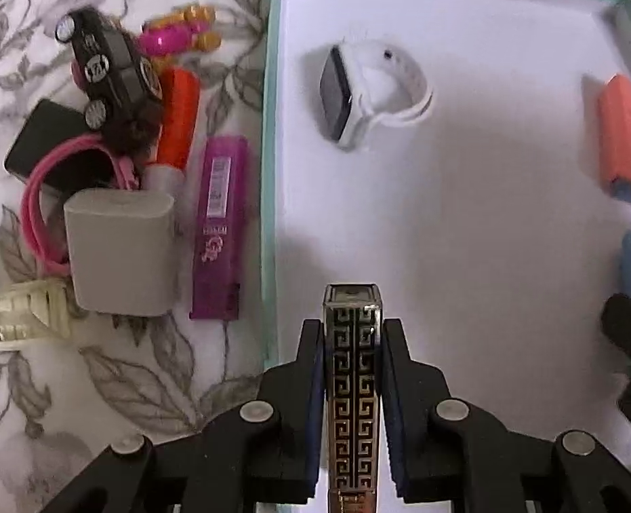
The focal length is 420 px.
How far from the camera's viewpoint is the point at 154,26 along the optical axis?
6.70 inches

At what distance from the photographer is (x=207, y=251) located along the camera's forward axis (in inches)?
6.51

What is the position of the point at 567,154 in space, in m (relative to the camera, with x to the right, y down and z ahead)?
(0.127, -0.050, 0.178)

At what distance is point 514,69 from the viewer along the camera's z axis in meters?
0.191

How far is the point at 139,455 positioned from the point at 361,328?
0.065 meters

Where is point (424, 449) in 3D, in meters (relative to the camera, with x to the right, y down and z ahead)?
(0.020, 0.038, 0.073)

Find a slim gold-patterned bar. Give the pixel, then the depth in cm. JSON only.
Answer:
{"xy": [350, 391], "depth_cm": 11.0}

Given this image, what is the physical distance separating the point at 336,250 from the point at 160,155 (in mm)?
86

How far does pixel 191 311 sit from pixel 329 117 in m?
0.101

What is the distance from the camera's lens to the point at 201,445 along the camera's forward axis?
7.0cm

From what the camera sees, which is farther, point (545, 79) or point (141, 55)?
point (545, 79)

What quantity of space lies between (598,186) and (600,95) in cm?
5.8

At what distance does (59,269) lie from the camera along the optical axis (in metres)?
0.163

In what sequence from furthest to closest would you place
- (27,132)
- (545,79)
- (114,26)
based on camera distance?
(545,79)
(27,132)
(114,26)

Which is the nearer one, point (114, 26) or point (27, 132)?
point (114, 26)

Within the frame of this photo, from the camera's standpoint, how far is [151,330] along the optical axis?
169mm

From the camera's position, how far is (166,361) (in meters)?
0.166

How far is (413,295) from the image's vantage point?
0.166 m
